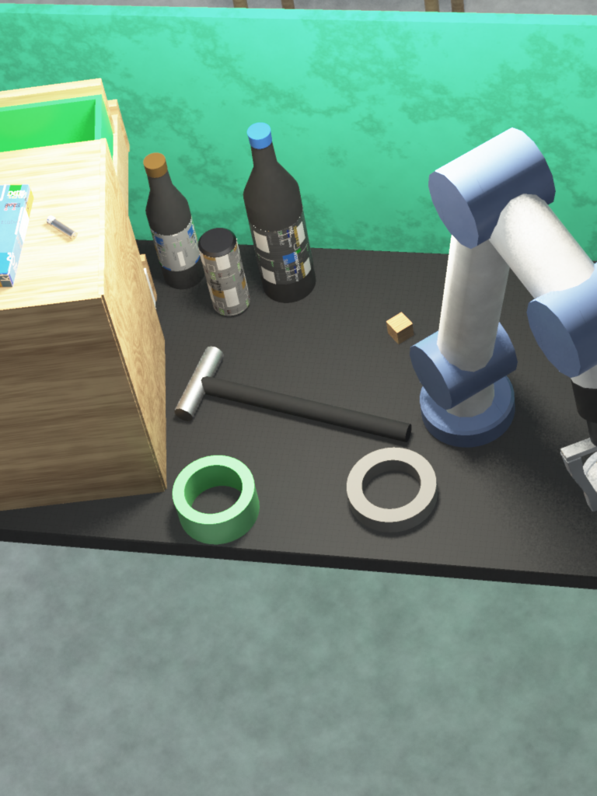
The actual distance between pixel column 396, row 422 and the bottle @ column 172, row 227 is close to 42 cm.
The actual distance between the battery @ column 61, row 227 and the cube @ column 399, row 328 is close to 55 cm.
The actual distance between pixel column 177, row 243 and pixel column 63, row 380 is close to 40 cm.
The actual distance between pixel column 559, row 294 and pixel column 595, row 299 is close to 4 cm.
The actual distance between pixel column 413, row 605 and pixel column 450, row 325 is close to 113 cm.
